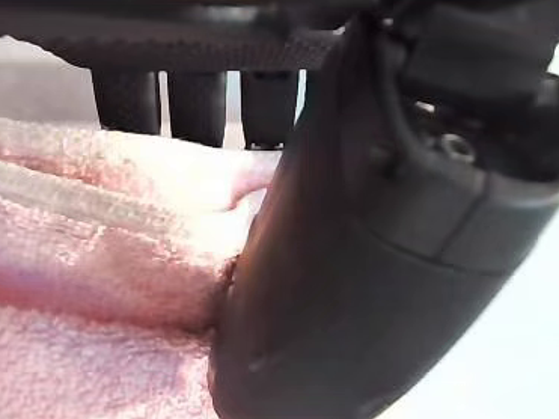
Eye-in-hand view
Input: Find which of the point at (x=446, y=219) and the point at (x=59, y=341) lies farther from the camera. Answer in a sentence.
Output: The point at (x=59, y=341) is deeper.
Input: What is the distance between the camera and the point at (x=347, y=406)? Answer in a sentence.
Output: I'd estimate 7.9 cm.
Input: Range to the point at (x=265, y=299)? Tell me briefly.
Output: Approximately 7.5 cm.
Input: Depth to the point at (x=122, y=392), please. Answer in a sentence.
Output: It's roughly 8.7 cm from the lens.
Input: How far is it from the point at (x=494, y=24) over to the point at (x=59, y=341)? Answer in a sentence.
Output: It's about 8.6 cm.
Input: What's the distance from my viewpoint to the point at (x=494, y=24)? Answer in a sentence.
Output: Its depth is about 5.0 cm.
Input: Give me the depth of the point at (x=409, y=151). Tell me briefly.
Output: Depth: 5.2 cm.
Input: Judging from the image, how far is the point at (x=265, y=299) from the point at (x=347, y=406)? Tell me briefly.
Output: Roughly 2.2 cm in a straight line.
